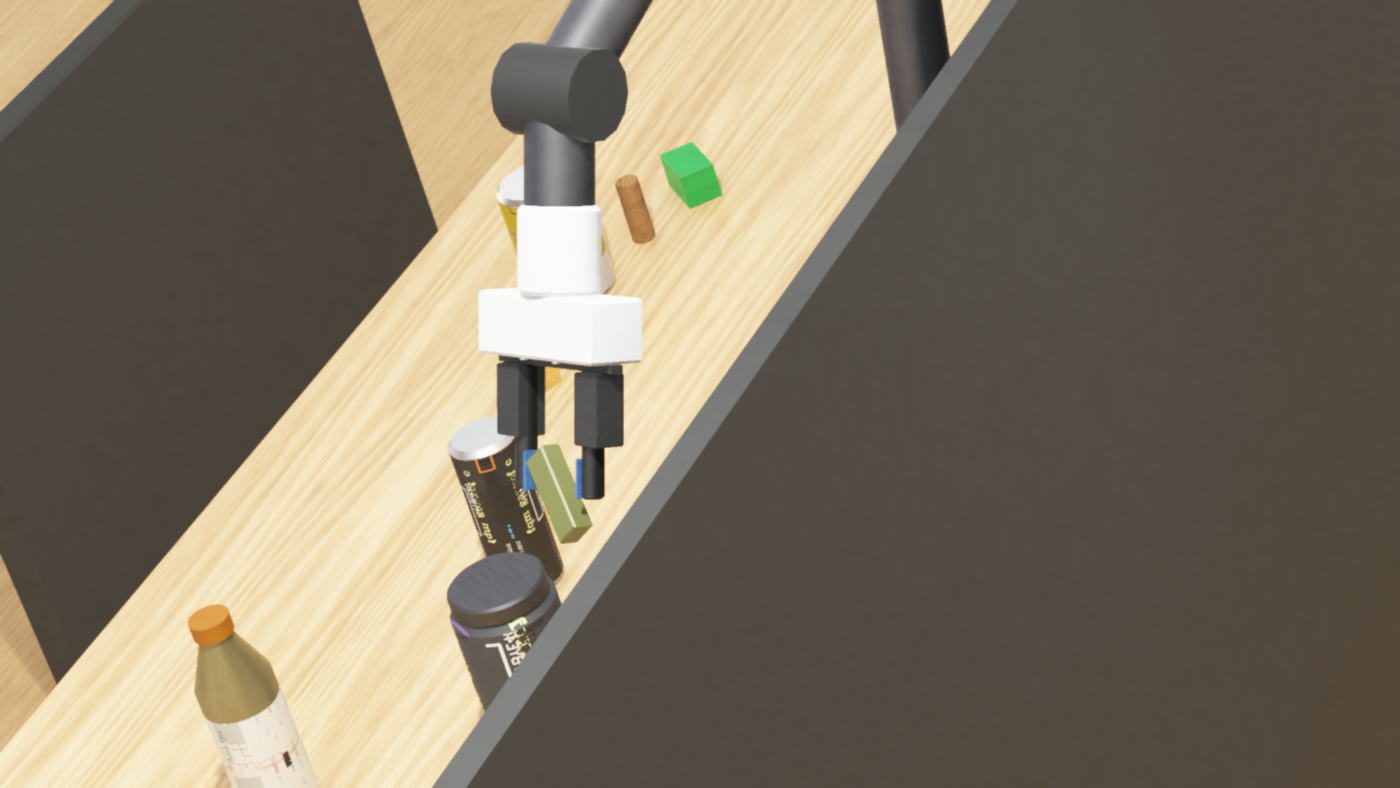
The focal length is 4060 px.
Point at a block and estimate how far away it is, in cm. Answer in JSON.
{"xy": [559, 493], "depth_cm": 251.8}
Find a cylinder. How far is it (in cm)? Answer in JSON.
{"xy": [635, 209], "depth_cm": 344.8}
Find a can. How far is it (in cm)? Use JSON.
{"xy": [499, 498], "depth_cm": 299.4}
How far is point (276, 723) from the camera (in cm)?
282.4
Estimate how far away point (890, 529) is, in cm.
249.5
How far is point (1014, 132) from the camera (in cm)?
265.0
